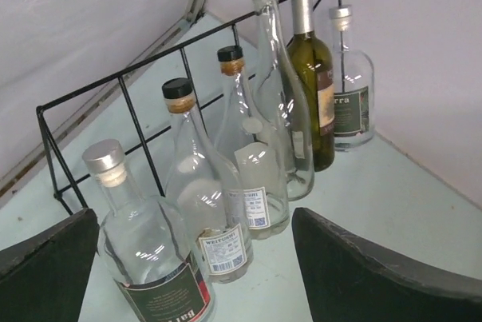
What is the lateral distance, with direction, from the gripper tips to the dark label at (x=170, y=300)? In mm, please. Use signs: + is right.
-23
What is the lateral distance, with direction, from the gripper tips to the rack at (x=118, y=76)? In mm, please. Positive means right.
-72
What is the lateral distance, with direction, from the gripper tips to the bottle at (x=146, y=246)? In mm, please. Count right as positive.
-44
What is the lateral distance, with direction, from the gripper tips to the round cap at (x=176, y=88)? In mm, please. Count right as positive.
-15
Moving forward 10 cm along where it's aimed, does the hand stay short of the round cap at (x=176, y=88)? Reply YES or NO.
YES.
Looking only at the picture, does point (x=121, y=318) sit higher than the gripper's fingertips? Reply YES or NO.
NO.
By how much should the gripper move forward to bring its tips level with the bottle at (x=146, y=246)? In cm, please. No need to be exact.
7
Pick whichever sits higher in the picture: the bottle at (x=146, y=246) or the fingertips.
The fingertips.
